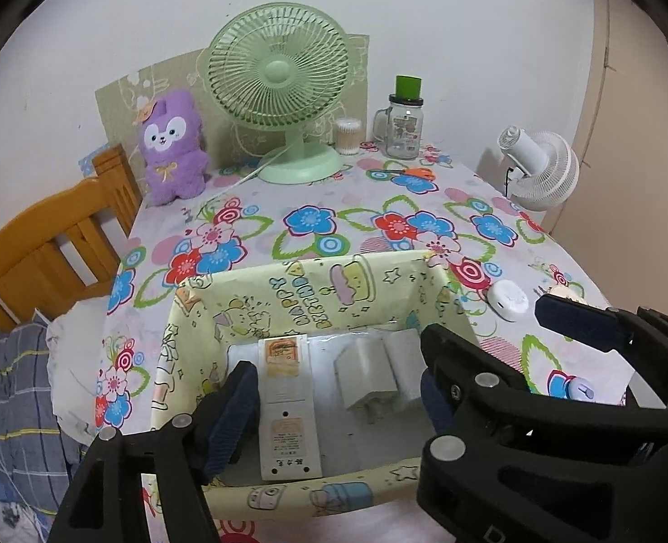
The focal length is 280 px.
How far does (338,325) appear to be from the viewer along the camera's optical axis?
0.779ft

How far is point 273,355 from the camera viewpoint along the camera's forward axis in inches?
8.59

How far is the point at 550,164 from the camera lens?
60.5cm

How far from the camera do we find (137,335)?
262mm

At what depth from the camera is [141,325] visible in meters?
0.273

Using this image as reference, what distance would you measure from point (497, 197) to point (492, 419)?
52.5 cm

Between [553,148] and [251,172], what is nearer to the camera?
[251,172]

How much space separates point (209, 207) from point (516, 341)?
1.622 feet

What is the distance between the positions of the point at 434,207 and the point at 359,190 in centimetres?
12.9

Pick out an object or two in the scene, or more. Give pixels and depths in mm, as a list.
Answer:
- white oval case (508,300): 264 mm
- white block (404,361): 190 mm
- white charger plug (366,375): 187 mm
- white remote (289,407): 187 mm

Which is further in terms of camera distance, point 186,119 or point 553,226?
point 553,226

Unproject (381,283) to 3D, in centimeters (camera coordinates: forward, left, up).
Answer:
(21.3, -3.7, -0.9)

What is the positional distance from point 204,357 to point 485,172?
1016 mm

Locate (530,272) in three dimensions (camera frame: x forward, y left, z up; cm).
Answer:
(32.2, -27.7, 0.4)

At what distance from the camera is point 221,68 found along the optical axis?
29.4 centimetres

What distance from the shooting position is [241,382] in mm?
94

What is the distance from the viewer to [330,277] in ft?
0.664
